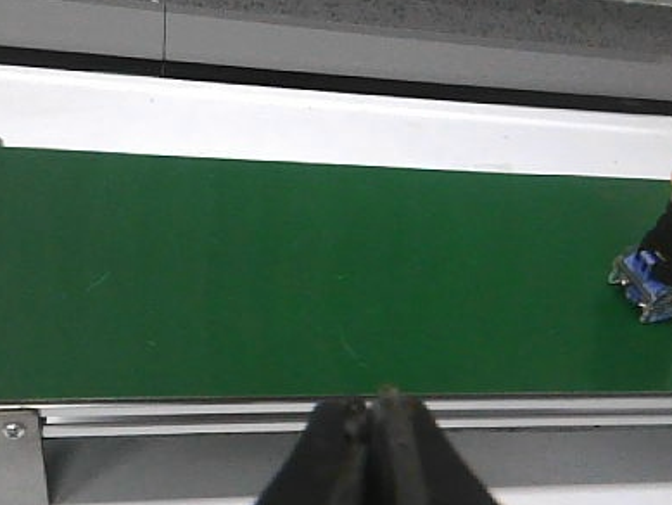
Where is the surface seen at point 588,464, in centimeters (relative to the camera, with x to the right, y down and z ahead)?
(12.4, 10.4, 41.3)

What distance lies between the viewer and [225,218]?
39.8cm

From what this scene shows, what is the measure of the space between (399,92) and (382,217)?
237 millimetres

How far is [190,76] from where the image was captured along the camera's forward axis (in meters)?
0.60

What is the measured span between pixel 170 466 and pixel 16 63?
32.7 centimetres

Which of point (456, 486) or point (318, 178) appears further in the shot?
point (318, 178)

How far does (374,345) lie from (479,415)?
52mm

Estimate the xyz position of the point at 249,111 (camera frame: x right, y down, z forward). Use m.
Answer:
(-0.059, -0.096, 0.582)

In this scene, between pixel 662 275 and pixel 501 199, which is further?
pixel 501 199

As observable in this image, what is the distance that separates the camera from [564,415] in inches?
14.01

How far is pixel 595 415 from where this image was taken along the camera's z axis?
14.12 inches

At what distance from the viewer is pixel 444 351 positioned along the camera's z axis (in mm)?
357

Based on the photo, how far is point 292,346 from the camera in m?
0.35

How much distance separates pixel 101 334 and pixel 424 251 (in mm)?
153

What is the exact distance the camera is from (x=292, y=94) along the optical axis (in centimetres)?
60.6

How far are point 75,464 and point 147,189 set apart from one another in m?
0.13

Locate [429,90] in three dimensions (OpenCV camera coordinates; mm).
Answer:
(70, -120, 630)

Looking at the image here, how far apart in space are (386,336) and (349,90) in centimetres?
30.5

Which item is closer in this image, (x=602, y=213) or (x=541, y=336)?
(x=541, y=336)

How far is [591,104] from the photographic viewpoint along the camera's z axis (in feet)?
2.16

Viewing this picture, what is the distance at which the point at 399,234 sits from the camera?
40.9 centimetres

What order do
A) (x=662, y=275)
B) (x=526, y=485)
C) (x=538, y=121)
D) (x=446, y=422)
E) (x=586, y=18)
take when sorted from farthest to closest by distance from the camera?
(x=538, y=121)
(x=586, y=18)
(x=526, y=485)
(x=662, y=275)
(x=446, y=422)

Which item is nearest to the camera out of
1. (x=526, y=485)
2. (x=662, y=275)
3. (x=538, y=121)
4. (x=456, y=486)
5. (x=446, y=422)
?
(x=456, y=486)
